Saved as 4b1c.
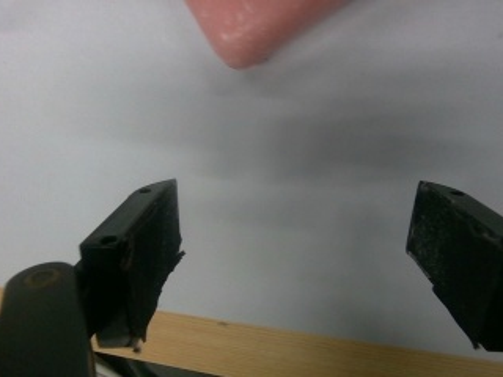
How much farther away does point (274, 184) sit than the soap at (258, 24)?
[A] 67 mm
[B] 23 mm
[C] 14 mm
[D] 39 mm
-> [D] 39 mm
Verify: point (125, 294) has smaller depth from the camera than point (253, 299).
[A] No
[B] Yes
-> [B] Yes
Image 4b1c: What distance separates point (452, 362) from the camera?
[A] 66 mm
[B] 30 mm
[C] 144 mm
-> [C] 144 mm
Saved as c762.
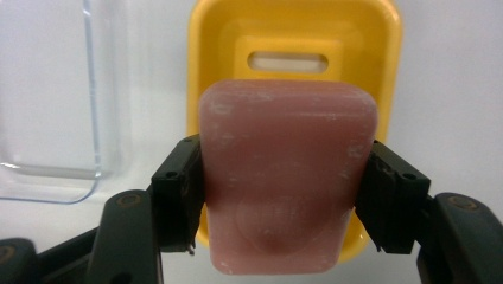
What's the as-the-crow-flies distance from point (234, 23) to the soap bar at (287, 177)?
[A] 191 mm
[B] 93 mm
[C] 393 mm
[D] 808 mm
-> [B] 93 mm
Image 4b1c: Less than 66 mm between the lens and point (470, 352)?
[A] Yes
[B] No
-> [B] No
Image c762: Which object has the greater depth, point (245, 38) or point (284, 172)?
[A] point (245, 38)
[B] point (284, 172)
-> [A] point (245, 38)
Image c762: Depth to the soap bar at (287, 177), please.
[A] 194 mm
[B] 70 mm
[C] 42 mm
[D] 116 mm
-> [B] 70 mm
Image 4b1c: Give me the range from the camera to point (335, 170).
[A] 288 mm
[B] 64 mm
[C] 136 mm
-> [C] 136 mm
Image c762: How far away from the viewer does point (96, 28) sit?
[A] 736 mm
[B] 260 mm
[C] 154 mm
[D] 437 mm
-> [C] 154 mm
